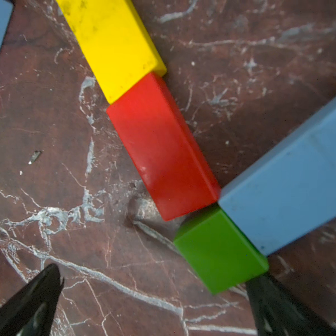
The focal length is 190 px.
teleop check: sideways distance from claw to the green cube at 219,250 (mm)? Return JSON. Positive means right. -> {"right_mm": 30}
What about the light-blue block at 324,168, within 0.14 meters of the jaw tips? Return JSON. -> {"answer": true}
